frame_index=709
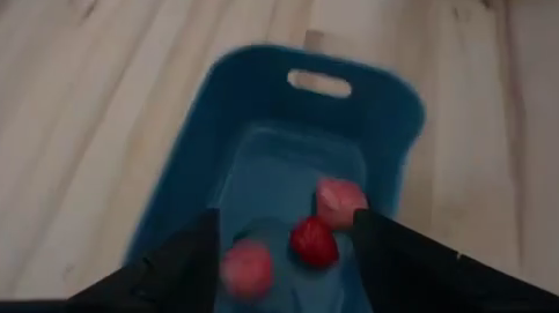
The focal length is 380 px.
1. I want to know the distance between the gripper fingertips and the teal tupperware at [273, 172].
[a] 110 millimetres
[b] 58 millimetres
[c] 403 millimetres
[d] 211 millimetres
a
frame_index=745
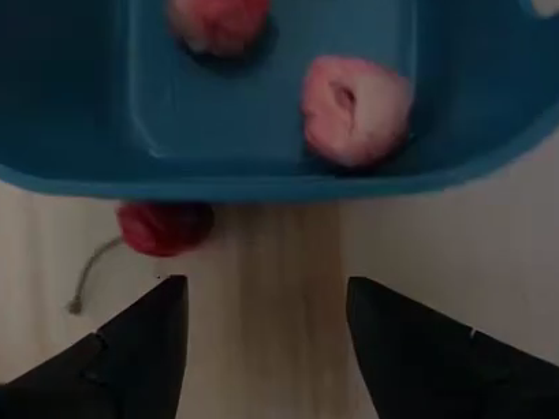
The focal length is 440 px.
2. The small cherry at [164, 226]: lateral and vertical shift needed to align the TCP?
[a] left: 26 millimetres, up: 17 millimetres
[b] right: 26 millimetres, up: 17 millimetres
a
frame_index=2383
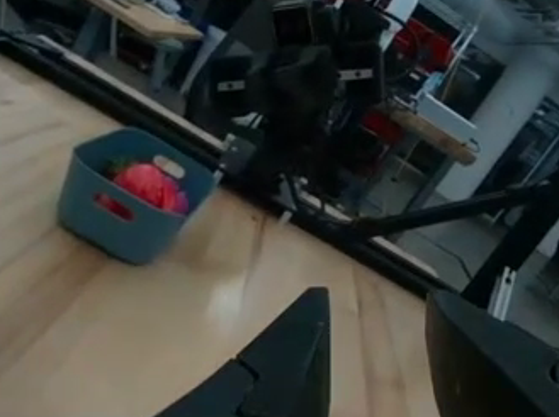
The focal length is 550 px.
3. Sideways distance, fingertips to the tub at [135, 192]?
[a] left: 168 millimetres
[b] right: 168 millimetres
a
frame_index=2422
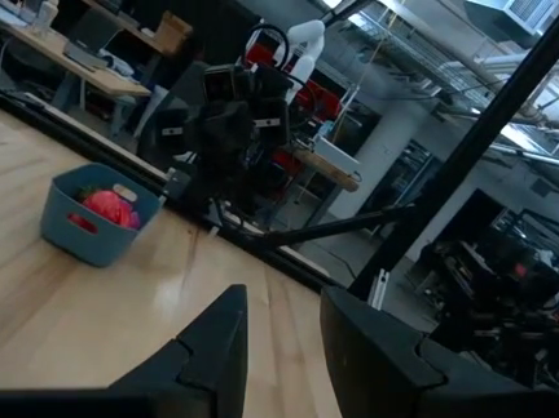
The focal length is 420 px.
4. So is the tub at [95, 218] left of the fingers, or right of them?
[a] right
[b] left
b
